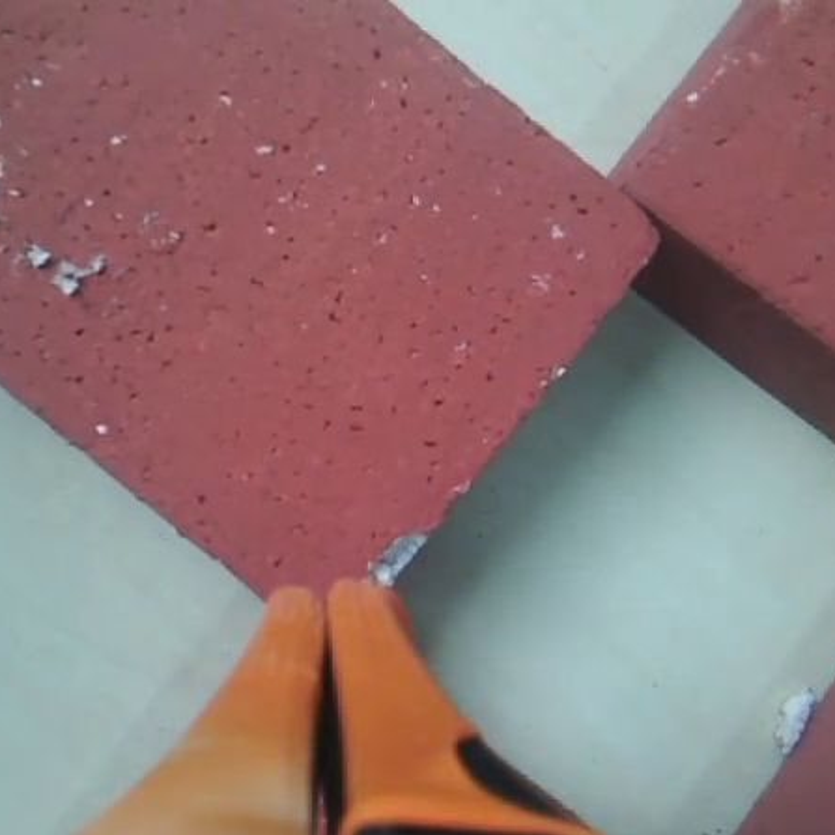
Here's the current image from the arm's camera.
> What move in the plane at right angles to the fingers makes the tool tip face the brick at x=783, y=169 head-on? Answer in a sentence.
You'd go 4.0in right and 2.0in up.
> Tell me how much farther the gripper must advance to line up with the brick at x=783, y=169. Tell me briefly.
Estimated 4.3in.
